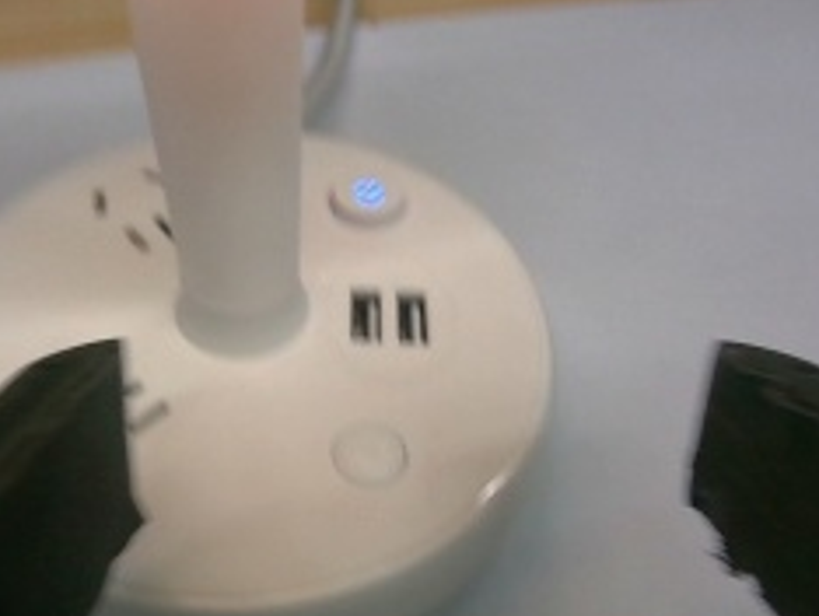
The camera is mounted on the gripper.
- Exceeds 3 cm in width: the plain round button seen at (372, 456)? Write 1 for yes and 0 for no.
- 0
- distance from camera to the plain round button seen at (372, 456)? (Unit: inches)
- 4.9 in
